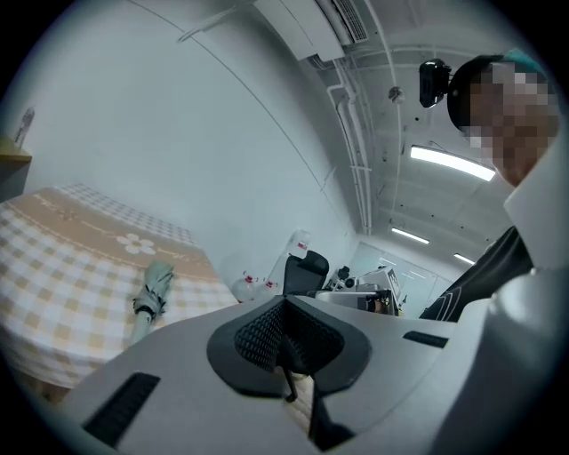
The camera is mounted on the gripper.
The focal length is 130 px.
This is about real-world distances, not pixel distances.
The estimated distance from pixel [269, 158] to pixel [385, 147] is 270.4 centimetres.
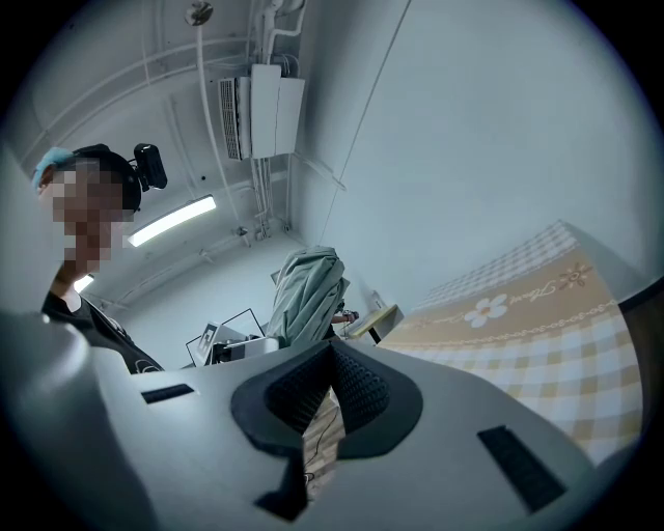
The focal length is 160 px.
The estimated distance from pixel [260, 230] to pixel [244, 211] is 55.6 centimetres.
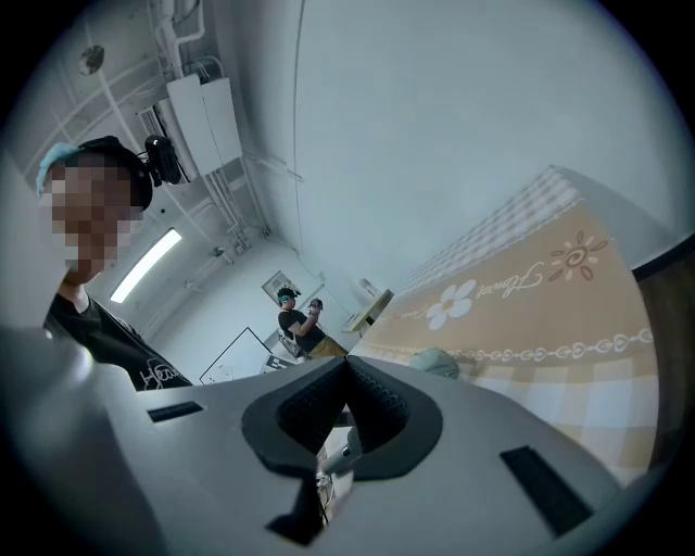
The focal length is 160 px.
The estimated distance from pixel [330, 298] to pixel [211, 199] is 253.4 centimetres.
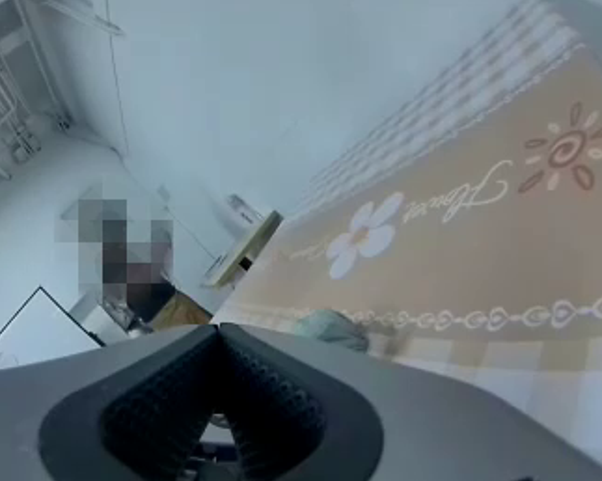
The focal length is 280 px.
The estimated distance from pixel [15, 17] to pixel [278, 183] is 256.1 centimetres.
